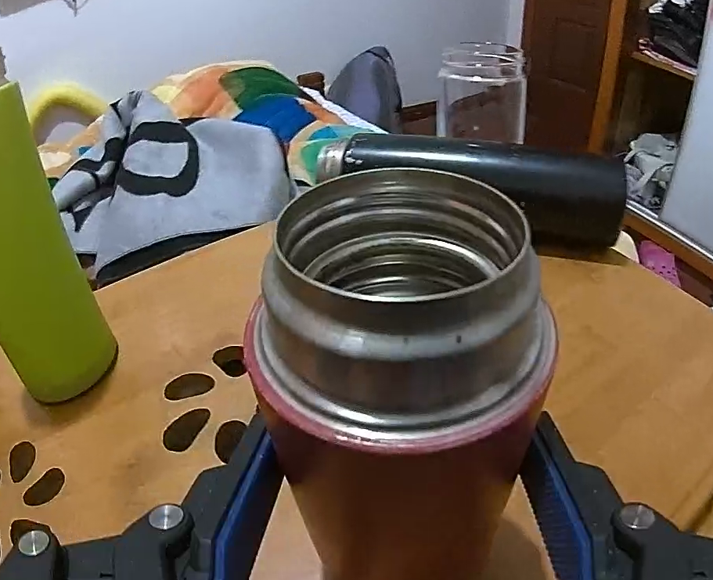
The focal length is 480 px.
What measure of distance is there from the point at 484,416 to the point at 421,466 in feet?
0.044

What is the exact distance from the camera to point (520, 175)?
0.927ft

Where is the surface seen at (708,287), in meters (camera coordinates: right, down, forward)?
(1.077, -0.013, 1.194)

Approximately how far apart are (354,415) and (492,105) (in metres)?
0.306

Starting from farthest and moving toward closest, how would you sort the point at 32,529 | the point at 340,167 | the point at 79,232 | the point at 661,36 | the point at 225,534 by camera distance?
1. the point at 661,36
2. the point at 79,232
3. the point at 340,167
4. the point at 32,529
5. the point at 225,534

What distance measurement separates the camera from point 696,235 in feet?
4.002

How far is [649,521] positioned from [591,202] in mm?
246

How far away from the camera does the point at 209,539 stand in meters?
0.072

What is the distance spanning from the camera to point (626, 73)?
1.254 metres

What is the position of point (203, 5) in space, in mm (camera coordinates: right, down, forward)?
(-566, -1001, 1434)

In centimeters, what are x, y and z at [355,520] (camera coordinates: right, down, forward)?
(-0.1, 4.7, 9.2)

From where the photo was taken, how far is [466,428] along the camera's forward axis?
2.87 inches

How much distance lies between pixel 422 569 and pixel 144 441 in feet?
0.498

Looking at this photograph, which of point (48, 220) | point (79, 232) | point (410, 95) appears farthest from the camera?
point (410, 95)

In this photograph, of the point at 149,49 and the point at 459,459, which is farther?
the point at 149,49

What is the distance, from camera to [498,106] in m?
0.322

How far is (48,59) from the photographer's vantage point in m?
1.236

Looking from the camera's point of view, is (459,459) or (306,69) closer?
(459,459)

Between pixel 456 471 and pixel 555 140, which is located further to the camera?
pixel 555 140

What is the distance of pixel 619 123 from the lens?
1370mm

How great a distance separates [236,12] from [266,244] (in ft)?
5.174

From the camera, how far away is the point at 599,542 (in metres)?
0.065

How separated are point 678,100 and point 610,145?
36.2 cm
